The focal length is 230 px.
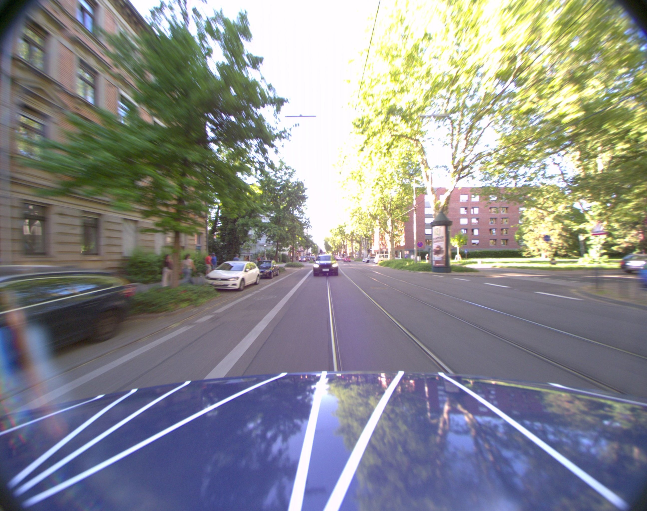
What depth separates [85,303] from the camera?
13.8 feet

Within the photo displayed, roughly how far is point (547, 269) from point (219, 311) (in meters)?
25.7

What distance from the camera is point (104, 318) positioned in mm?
4466

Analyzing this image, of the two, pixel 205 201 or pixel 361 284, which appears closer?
pixel 205 201

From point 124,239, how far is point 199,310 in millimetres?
8778

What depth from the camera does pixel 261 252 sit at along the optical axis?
50.2m

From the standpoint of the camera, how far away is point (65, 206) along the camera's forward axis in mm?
9492

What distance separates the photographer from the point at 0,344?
301cm

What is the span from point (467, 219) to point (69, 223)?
74.8 m

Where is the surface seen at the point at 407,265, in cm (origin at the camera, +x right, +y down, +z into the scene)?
(908, 81, 2500)

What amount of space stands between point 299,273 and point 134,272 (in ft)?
45.1

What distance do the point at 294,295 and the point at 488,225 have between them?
72.2 metres

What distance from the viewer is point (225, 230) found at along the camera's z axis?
80.7 feet

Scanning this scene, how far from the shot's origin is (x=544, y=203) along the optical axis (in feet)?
112

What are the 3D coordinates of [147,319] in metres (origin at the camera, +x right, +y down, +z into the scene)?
(-4.85, 1.70, 6.22)

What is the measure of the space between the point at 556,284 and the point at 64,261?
23.6 metres

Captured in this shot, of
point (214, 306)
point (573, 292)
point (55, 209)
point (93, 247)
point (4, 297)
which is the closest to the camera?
point (4, 297)

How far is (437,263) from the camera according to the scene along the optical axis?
63.1 ft

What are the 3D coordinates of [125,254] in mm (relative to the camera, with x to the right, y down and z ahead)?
(-11026, -169, 12546)

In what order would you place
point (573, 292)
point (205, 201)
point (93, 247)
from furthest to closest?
point (93, 247) → point (573, 292) → point (205, 201)

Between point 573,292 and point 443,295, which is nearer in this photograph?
point 443,295

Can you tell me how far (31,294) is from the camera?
11.5ft

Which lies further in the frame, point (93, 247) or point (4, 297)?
point (93, 247)
